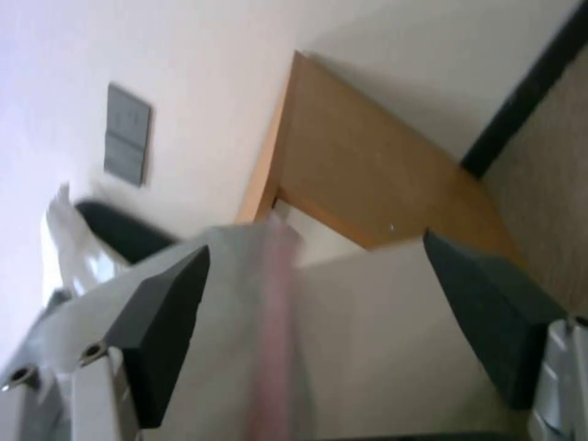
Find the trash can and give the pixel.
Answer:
(379, 343)

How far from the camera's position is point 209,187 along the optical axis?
0.709 metres

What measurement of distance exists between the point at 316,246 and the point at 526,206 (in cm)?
41.3

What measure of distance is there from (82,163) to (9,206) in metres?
0.263

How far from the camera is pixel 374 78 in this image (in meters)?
0.564

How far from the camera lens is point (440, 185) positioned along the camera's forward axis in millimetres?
500

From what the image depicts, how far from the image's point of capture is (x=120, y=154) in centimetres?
67.8

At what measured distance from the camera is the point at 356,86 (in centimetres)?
57.2

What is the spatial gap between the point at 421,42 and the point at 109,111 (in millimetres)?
638

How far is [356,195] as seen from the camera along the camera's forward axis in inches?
13.85

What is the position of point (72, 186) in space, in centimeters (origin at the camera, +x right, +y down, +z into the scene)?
(-55.7, -6.3, 73.4)

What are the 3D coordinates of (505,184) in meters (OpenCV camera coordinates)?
(0.393, -0.050, 0.553)

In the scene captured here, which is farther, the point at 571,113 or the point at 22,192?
the point at 22,192

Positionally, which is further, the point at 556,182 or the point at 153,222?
the point at 153,222

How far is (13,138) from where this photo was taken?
677mm

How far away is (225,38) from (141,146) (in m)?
0.278

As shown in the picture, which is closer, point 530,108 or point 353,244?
point 353,244

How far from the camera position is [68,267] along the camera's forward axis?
26.47 inches
